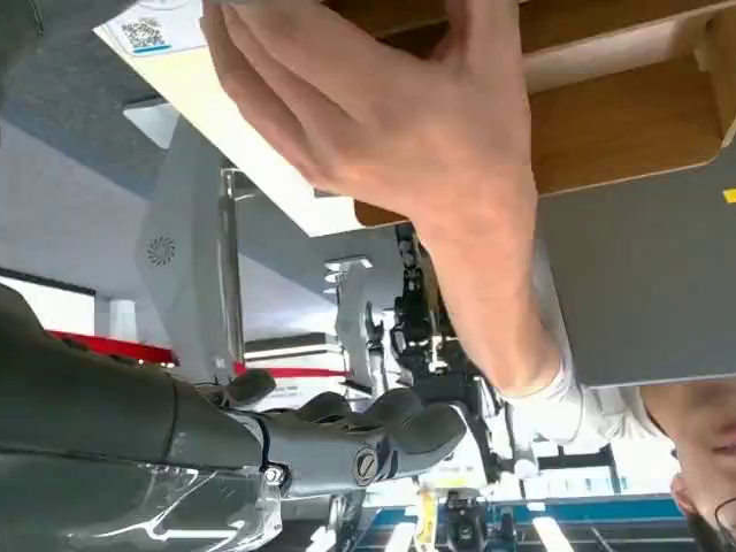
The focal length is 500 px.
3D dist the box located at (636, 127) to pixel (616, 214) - 0.6 ft
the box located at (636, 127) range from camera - 0.9 ft
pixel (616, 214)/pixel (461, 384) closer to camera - pixel (616, 214)
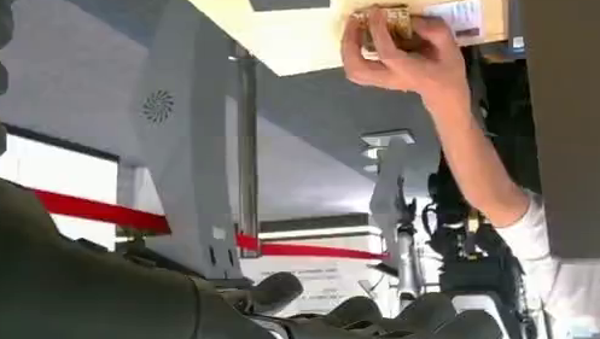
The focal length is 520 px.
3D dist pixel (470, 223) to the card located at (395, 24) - 5.8 ft
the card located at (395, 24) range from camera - 1.7 ft
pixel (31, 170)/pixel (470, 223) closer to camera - pixel (470, 223)
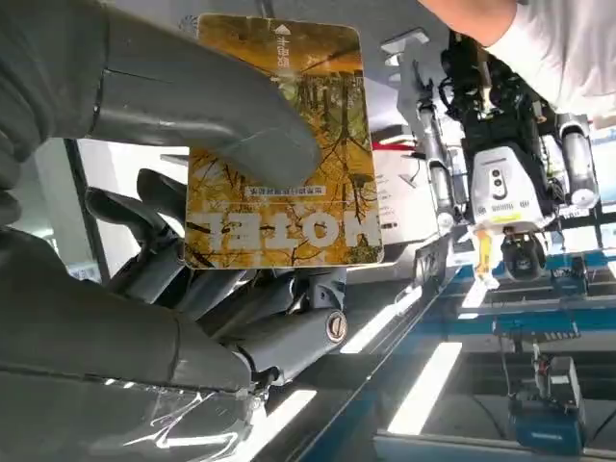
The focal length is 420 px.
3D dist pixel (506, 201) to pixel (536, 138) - 1.1 ft
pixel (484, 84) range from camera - 6.3 ft
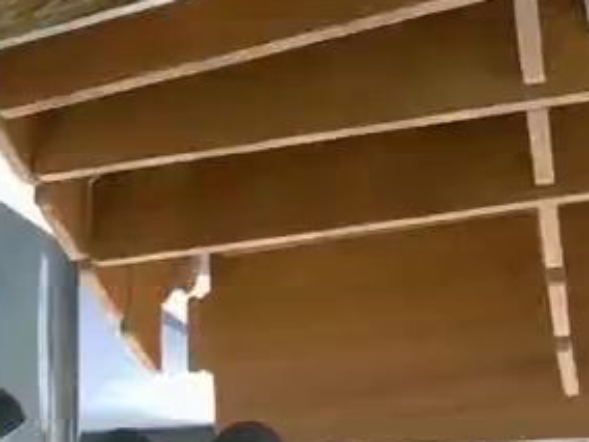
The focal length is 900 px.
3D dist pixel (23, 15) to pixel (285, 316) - 0.5 ft
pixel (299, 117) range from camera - 0.6 ft
